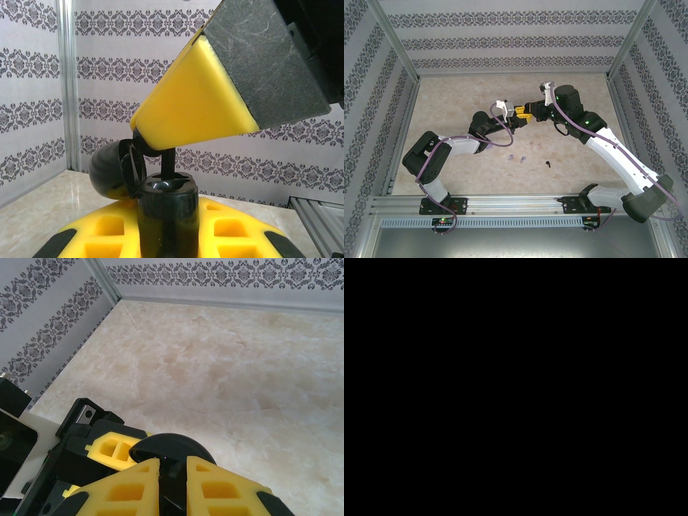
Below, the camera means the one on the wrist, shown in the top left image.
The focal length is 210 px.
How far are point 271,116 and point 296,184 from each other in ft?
2.167

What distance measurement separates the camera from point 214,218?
0.224 ft

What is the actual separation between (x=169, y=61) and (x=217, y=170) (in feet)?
1.179

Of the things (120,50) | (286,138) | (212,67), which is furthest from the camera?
(120,50)

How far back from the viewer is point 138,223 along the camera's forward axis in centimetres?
6.6

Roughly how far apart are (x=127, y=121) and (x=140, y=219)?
2.118ft

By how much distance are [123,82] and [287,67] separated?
641mm

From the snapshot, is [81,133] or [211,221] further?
[81,133]

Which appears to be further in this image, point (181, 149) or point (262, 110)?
point (181, 149)

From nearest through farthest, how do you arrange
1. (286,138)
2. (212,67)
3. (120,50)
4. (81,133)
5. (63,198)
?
1. (212,67)
2. (63,198)
3. (286,138)
4. (120,50)
5. (81,133)

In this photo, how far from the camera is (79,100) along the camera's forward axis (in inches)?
28.41

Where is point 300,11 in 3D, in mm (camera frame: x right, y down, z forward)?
(50, -45, 79)

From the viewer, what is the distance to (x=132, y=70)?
2.137 feet

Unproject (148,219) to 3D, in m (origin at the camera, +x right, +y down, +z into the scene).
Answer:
(-0.006, 0.027, 0.063)

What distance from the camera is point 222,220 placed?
0.069m

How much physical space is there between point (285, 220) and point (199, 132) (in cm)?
56.8

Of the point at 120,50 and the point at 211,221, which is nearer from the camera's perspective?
the point at 211,221

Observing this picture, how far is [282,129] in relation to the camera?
0.584 meters

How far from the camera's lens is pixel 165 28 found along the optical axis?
599 millimetres

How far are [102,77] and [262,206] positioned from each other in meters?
0.612

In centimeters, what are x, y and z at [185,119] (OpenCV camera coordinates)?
(0.6, -0.4, 7.1)

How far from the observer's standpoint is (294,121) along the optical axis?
7.0cm

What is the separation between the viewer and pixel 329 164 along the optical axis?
0.577 m
